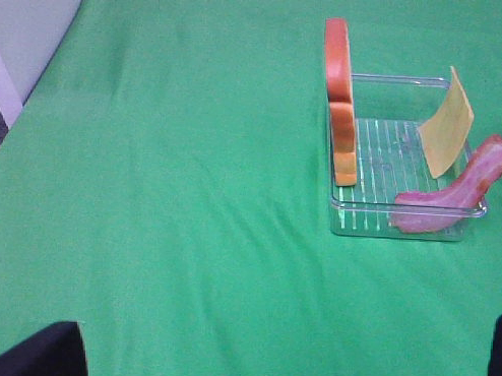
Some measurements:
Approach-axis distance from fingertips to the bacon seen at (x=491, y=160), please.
31.6 cm
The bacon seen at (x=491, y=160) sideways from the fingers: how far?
right 17.8 cm
